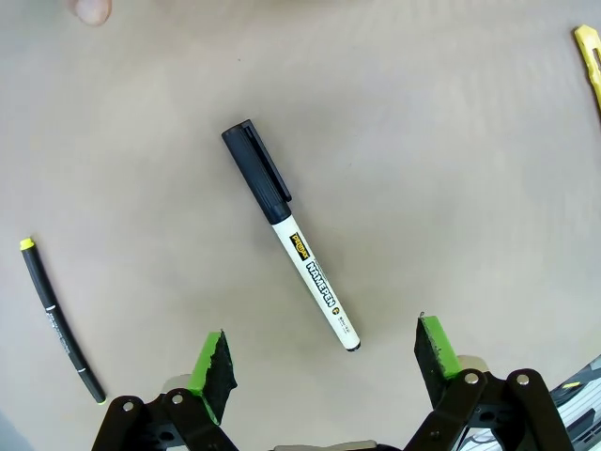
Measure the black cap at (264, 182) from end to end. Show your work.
Physical size ≈ 5.1 cm
Edge pixels: (234, 125), (285, 219)
Size in pixels = √((285 − 234)² + (219 − 125)²) = 107 px
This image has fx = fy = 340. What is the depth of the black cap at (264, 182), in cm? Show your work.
Distance from the camera = focal length × physical size ÷ size in pixels = 340 × 5.1 ÷ 107 = 16.2 cm
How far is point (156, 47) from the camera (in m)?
0.148
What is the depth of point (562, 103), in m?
0.155
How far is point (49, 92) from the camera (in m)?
0.150
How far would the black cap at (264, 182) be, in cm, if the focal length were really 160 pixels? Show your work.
Distance from the camera = focal length × physical size ÷ size in pixels = 160 × 5.1 ÷ 107 = 7.6 cm
